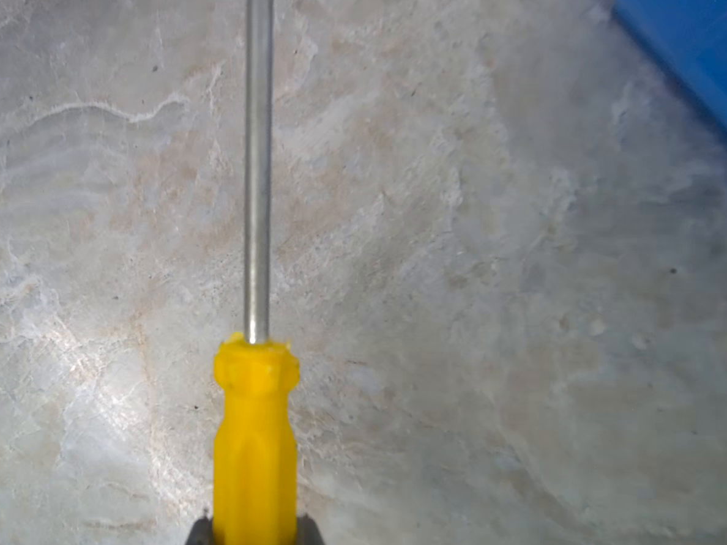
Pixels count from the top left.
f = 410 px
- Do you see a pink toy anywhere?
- No
- At which pixel can you see a screwdriver, and how far away, in m? If it isn't there, say 'none'.
- column 255, row 448, 0.070m
